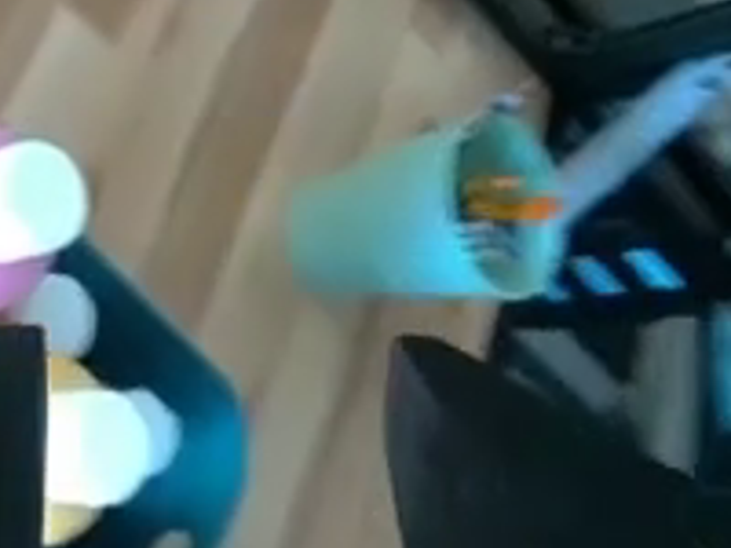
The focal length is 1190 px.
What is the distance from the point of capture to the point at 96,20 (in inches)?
19.86

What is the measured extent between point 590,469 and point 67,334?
0.949 ft

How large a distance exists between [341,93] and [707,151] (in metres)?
0.336

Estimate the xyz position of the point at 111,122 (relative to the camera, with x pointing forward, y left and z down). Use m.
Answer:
(0.504, 0.111, -0.066)

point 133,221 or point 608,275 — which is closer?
point 133,221

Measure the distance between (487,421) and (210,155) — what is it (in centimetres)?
46.9

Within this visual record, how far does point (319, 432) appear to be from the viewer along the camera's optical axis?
1.904ft

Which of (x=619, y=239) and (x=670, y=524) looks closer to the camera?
(x=670, y=524)

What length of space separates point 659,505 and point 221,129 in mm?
492

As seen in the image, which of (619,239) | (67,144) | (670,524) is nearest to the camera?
(670,524)

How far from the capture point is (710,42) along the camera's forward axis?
715 mm

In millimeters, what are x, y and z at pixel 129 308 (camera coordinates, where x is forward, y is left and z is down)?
(404, 82, 12)

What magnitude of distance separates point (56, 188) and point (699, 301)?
0.697 m

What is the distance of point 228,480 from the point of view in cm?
43.2

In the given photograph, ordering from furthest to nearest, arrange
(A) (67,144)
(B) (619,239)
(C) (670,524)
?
(B) (619,239) → (A) (67,144) → (C) (670,524)

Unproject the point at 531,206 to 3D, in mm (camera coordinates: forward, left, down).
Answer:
(545, -70, -31)

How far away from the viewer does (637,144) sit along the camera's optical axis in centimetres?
72.8

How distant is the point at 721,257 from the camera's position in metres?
0.871

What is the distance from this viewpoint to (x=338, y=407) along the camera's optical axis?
0.592 meters

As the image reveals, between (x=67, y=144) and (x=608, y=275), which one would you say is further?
(x=608, y=275)

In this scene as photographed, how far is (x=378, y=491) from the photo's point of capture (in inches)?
23.93

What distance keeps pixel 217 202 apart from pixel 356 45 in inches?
5.64

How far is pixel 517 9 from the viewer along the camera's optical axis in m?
0.736
